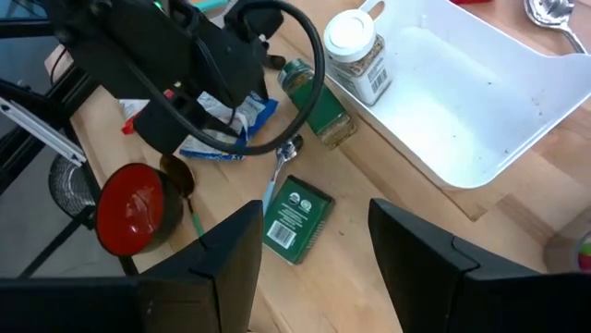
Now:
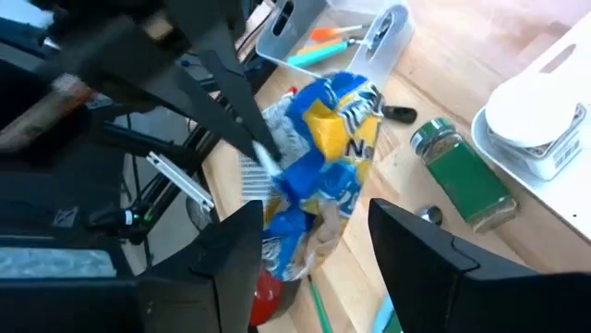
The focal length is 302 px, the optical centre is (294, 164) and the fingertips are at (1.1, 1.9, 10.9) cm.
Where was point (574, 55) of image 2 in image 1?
[386, 11]
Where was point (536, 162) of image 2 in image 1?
[358, 79]
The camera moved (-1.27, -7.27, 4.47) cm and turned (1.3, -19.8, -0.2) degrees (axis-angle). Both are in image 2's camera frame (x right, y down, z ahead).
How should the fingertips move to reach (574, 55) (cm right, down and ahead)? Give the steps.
Match in image 1: (386, 11)
Lens distortion: small
Without the rotation = (386, 11) rotated by (-1.3, 19.8, 0.2) degrees = (518, -8)
Shift in y = -8 - 55 = -63 px
Pixels from centre = -8 - 164 = -172 px
Depth = (focal length · move down - pixels from centre · move ahead) / shift = (302 · (-7.27) - (-172) · 4.47) / (-63) = (-2195.54 - (-768.84)) / (-63) = -1426.7 / (-63) = 22.6 cm
Right of the camera ≈ 21.2 cm
Down from the camera ≈ -8.3 cm
From the fingertips = (right, down, depth) - fingertips = (21.2, -8.3, 22.6) - (1.1, 1.9, 10.9) = (20.1, -10.2, 11.7) cm
Is that point where the fingertips would close? no
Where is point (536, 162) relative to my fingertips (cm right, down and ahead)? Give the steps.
Match in image 1: (358, 79)
Lens distortion: small
Without the rotation = (358, 79) rotated by (-1.3, 19.8, 0.2) degrees = (480, 75)
Shift in y = 75 - 162 = -87 px
Pixels from centre = 75 - 164 = -89 px
Depth = (focal length · move down - pixels from centre · move ahead) / shift = (302 · (-7.27) - (-89) · 4.47) / (-87) = (-2195.54 - (-397.83)) / (-87) = -1797.71 / (-87) = 20.7 cm
Right of the camera ≈ 16.9 cm
Down from the camera ≈ -0.2 cm
From the fingertips = (right, down, depth) - fingertips = (16.9, -0.2, 20.7) - (1.1, 1.9, 10.9) = (15.8, -2.1, 9.8) cm
Is that point where the fingertips would close? no
